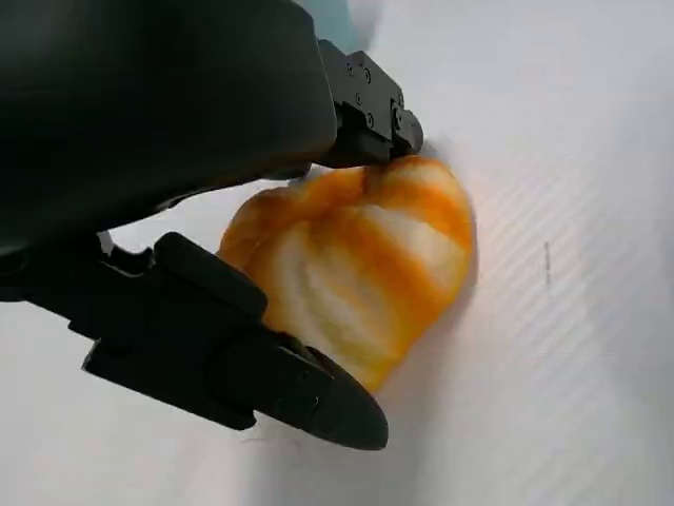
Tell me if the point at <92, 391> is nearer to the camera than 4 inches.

no

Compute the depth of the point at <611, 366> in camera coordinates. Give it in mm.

About 112 millimeters from the camera.

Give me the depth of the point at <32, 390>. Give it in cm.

26.1 centimeters from the camera.

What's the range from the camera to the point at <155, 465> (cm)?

Somewhere near 18.0 centimeters.

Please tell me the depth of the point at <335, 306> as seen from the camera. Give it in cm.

That's 12.1 centimeters.

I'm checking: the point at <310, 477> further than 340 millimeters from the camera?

no

